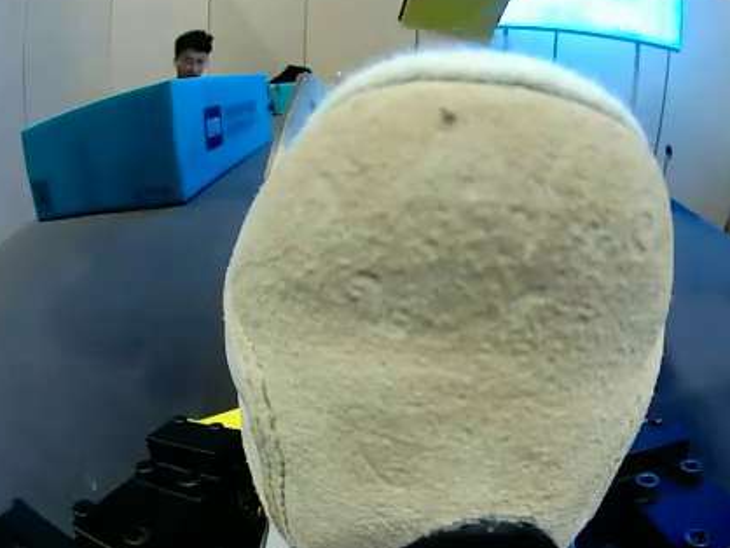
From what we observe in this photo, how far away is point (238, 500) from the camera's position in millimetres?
68

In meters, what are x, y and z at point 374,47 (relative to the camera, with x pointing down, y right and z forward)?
(-1.403, 0.014, 1.998)

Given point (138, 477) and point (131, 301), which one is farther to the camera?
point (131, 301)

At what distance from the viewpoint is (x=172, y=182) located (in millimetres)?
368

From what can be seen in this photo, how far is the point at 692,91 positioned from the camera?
1.458 metres

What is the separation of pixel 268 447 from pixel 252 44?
279.6 cm

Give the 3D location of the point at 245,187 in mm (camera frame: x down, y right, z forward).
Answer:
(-102, -146, 421)

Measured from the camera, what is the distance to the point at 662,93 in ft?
5.100

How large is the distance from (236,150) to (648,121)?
240.9 centimetres

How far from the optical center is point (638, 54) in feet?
3.520

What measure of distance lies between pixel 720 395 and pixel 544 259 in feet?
0.598

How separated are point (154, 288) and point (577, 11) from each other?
1.804 meters

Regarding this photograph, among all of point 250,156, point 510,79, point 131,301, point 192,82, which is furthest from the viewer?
point 250,156

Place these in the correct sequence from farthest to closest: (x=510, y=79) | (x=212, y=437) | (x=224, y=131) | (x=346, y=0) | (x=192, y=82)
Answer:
(x=346, y=0), (x=224, y=131), (x=192, y=82), (x=212, y=437), (x=510, y=79)

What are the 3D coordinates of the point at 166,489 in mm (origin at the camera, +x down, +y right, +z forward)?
(41, -40, 55)

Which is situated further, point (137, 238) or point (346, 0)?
point (346, 0)

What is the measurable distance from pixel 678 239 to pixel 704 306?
13.1 centimetres

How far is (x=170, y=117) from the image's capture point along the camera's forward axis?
33.1 cm

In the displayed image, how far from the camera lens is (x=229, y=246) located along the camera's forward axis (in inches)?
11.13

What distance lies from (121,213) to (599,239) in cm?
47.9

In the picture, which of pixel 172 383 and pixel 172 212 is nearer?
pixel 172 383

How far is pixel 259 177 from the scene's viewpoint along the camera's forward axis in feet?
1.514

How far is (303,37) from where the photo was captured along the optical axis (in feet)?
6.813
